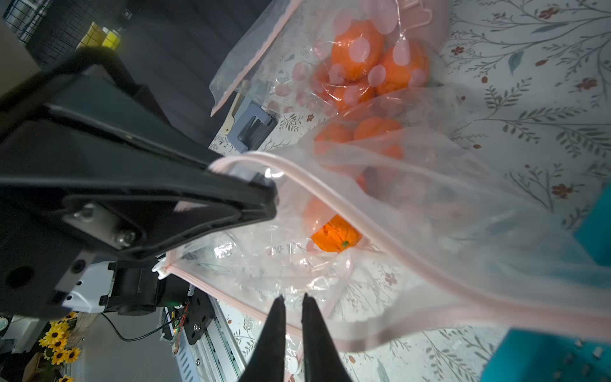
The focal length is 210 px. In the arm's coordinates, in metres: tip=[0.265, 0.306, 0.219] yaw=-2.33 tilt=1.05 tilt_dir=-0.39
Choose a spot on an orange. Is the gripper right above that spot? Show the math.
Orange: at (363, 29)
Spot straight below the gripper: (391, 308)
Error right in the image ≈ 0.047 m, after correcting for the viewing angle (in raw pixels, the point is left of the landing spot)
Error up in the image ≈ 0.292 m
Image right, in the arm's axes = (cos(yaw), sin(yaw)) = (cos(-2.33), sin(-2.33)) = (-0.688, -0.725)
Image up, in the arm's axes = (-sin(yaw), cos(yaw)) = (0.725, -0.688)
Move = error right · image right + error up · image up = 0.047 · (-0.688, -0.725) + 0.292 · (0.725, -0.688) = (0.179, -0.235) m
Target = tip + move = (0.265, 0.306) + (0.179, -0.235) = (0.444, 0.071) m
Distance to move = √(0.179² + (-0.235)²) = 0.295 m
Lined up (within 0.02 m)? 0.295 ≥ 0.02, so no
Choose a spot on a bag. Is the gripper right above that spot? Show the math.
Bag: at (321, 54)
Spot straight below the gripper: (391, 308)
Error right in the image ≈ -0.017 m
Error up in the image ≈ 0.307 m
Image right, in the arm's axes = (cos(yaw), sin(yaw)) = (cos(-2.33), sin(-2.33)) = (-0.688, -0.725)
Image up, in the arm's axes = (-sin(yaw), cos(yaw)) = (0.725, -0.688)
Move = error right · image right + error up · image up = -0.017 · (-0.688, -0.725) + 0.307 · (0.725, -0.688) = (0.234, -0.199) m
Target = tip + move = (0.265, 0.306) + (0.234, -0.199) = (0.499, 0.107) m
Distance to move = √(0.234² + (-0.199)²) = 0.307 m
Lined up (within 0.02 m)? 0.307 ≥ 0.02, so no
